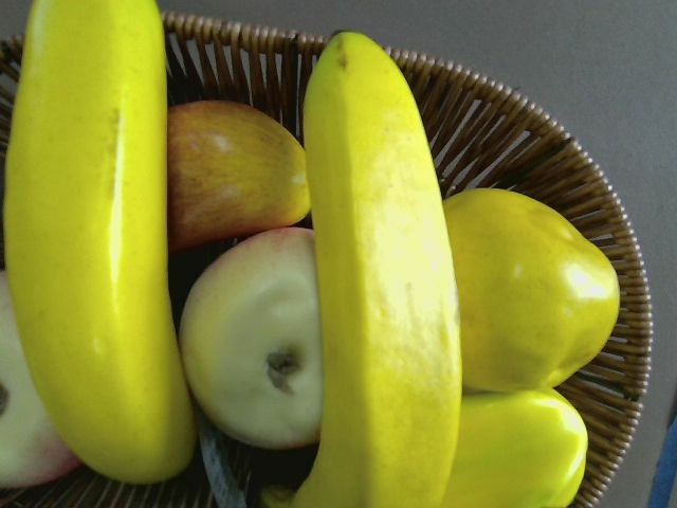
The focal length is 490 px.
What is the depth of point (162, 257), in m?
0.149
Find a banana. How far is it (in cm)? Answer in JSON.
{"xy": [388, 306], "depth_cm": 12.7}
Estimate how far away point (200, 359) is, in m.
0.158
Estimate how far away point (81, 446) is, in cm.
14.4
